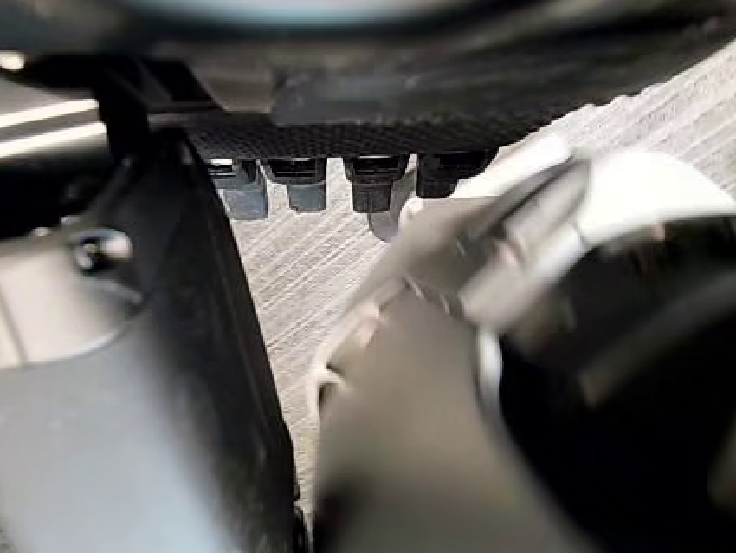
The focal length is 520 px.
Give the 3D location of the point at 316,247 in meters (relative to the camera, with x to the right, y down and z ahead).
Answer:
(-0.065, -0.036, 0.647)

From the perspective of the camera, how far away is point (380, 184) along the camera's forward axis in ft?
0.390

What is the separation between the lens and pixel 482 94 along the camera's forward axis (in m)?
0.059

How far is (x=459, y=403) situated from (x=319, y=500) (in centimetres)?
3.1

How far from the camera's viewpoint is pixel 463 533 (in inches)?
2.53

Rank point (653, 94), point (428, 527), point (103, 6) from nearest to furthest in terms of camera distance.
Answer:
1. point (103, 6)
2. point (428, 527)
3. point (653, 94)

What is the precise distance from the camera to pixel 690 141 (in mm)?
572

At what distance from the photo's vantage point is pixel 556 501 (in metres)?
0.079

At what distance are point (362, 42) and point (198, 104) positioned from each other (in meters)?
0.024

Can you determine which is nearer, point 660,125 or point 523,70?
point 523,70

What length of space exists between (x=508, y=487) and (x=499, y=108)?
0.049 meters

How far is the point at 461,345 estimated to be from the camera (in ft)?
0.393

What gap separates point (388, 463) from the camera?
7.9cm

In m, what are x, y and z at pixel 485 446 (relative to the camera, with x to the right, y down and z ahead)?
(0.019, 0.028, 0.085)

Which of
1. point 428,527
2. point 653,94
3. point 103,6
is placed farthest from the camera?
point 653,94

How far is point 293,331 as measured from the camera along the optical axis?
2.224 ft

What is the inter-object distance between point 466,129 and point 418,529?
0.056m

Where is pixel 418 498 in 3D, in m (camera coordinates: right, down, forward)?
(0.007, 0.030, 0.070)

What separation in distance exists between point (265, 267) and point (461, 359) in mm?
570

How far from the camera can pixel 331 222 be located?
2.092ft

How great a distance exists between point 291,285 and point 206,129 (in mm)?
598

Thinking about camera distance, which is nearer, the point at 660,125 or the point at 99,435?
the point at 99,435
